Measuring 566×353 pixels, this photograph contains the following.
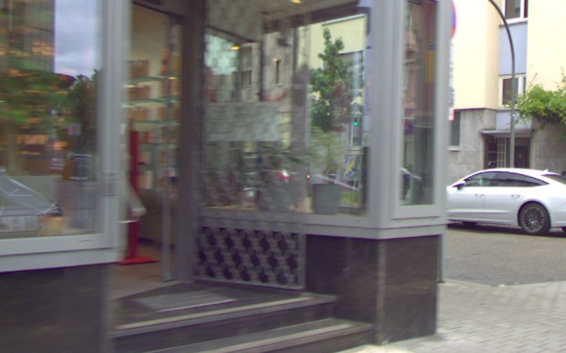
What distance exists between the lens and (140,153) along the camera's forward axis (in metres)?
6.43

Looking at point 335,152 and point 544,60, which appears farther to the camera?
point 544,60

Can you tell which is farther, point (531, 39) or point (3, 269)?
point (531, 39)

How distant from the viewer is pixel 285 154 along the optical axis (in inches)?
223

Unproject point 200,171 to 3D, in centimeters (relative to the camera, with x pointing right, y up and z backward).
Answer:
(-66, 4, -537)

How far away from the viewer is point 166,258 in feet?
17.7

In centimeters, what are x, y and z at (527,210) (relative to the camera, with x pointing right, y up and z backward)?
(523, -70, -1400)

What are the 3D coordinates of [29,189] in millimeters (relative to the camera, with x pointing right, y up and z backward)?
(-1322, -64, -3511)

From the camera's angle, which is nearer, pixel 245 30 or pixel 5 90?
pixel 5 90

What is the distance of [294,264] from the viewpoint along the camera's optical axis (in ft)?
16.7

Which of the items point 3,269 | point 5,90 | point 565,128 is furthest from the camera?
point 565,128

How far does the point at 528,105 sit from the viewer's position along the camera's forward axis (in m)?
19.0

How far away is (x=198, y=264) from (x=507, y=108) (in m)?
19.0

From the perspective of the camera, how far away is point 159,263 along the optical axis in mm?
6241

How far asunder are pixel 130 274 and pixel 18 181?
248cm

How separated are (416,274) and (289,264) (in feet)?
15.4

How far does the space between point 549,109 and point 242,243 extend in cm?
1596

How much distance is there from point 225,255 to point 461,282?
4.10 metres

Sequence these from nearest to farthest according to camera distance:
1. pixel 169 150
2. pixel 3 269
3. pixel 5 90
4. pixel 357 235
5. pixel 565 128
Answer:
pixel 3 269
pixel 5 90
pixel 357 235
pixel 169 150
pixel 565 128

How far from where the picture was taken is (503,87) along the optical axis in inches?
883

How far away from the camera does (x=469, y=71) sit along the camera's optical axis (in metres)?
22.5

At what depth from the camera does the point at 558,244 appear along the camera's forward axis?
1171 centimetres

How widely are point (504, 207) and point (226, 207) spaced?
1068 centimetres
